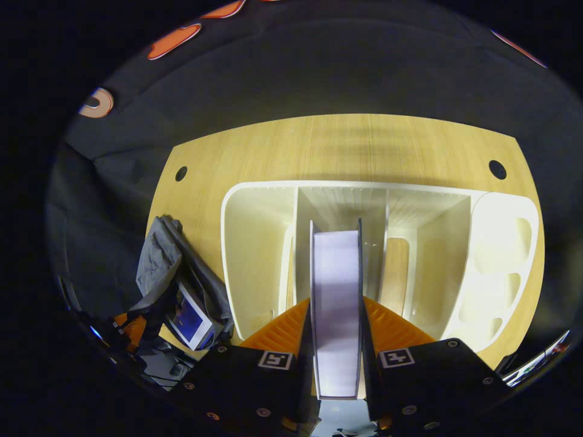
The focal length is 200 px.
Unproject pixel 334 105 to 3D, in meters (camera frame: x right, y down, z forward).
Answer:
(0.080, -0.286, 0.354)

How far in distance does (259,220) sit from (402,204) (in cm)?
18.3

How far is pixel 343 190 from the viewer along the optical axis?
0.162 m

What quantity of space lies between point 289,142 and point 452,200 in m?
0.373

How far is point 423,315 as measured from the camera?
0.190 metres

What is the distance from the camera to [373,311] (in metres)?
0.110

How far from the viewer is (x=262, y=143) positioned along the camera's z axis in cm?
45.1

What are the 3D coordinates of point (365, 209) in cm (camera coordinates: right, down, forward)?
(8.0, -1.2, 19.7)

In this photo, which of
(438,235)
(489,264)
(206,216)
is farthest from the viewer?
(206,216)

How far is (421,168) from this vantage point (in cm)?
30.5

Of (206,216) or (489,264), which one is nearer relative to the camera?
(489,264)

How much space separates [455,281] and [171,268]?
0.470 meters

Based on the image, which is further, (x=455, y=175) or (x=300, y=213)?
(x=455, y=175)

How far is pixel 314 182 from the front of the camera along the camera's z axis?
0.540ft

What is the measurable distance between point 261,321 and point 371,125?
492 millimetres

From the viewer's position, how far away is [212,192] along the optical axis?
1.536ft

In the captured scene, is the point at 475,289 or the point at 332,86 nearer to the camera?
the point at 475,289

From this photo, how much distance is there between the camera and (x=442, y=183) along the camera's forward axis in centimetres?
28.3

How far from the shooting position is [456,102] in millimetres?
207

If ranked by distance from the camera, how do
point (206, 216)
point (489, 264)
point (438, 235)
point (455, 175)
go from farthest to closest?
point (206, 216), point (455, 175), point (438, 235), point (489, 264)

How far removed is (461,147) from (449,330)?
0.420 meters

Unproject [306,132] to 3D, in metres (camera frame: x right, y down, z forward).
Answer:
(0.028, -0.231, 0.415)

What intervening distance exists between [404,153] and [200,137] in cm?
62.1
